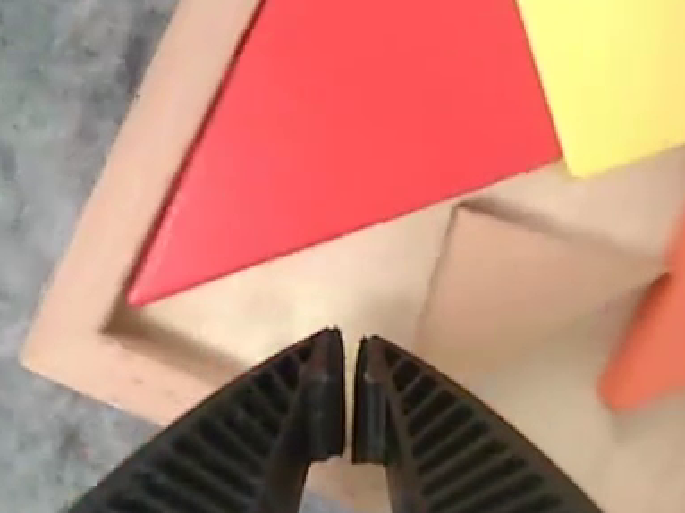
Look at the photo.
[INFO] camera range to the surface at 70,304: 5.5 in
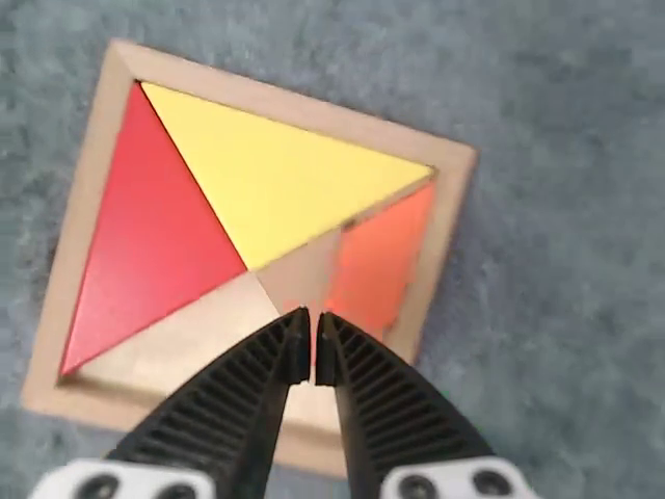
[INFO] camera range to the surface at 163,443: 3.2 in
